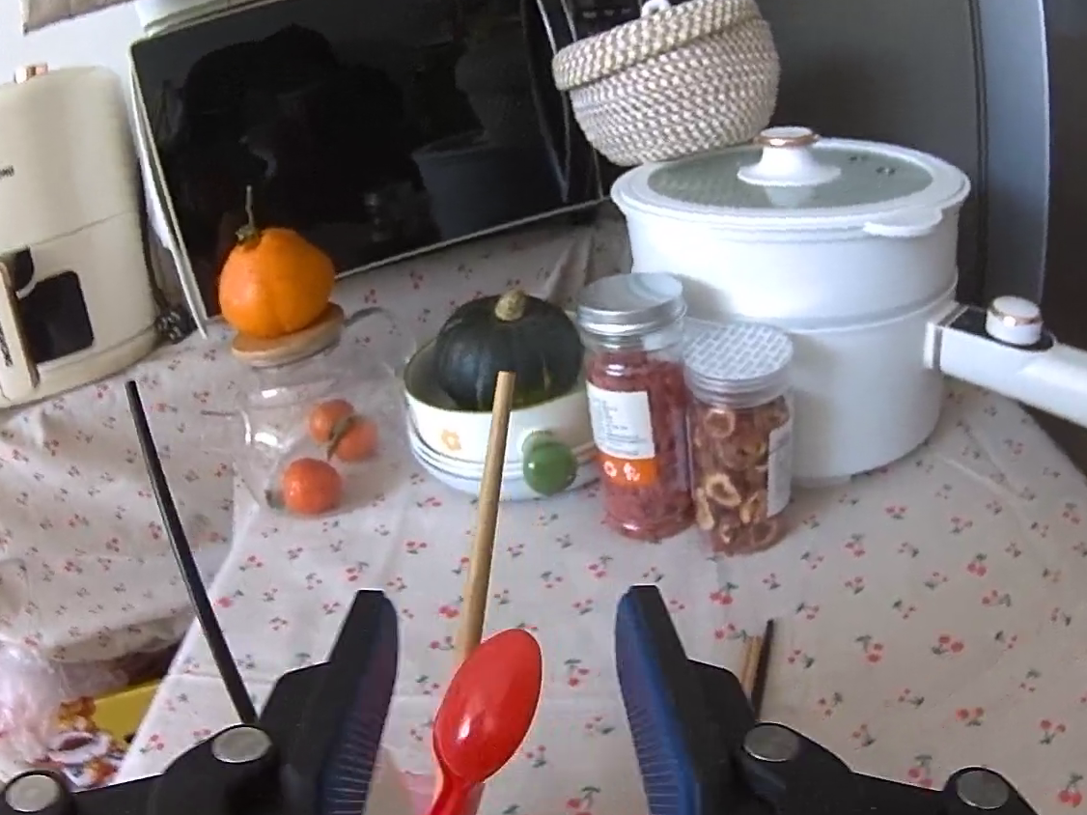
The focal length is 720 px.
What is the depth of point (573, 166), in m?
0.631
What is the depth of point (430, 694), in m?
0.351
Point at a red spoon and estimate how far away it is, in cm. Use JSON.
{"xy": [484, 719], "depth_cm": 16.6}
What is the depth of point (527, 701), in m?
0.167
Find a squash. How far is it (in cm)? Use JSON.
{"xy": [274, 279], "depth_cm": 44.9}
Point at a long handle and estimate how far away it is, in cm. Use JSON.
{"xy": [955, 350], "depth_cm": 36.3}
